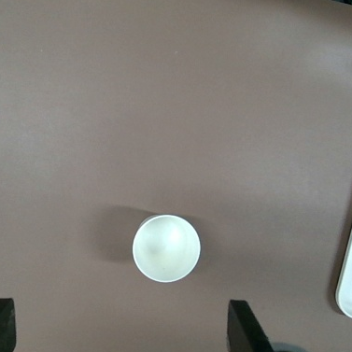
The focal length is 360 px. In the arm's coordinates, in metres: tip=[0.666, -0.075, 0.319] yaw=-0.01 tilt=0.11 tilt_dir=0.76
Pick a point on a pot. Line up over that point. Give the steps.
Pot: at (166, 249)
Where the gripper would land: (117, 226)
Gap right in the picture ~ 0.065 m
Gap up in the picture ~ -0.032 m
Picture right, in the arm's axes = (cos(yaw), sin(yaw)) = (cos(-0.01), sin(-0.01)) = (1.000, -0.010)
Picture up, in the arm's axes = (-sin(yaw), cos(yaw)) = (0.010, 1.000)
Move = gap right * picture right + gap up * picture up = 0.065 * (1.000, -0.010) + (-0.032) * (0.010, 1.000) = (0.065, -0.033) m
Goal = tip + move = (0.666, -0.075) + (0.065, -0.033) = (0.731, -0.108) m
Distance to move = sqrt(0.065**2 + (-0.033)**2) = 0.073 m
Lined up to begin with (within 0.02 m)? 0.073 >= 0.02, so no
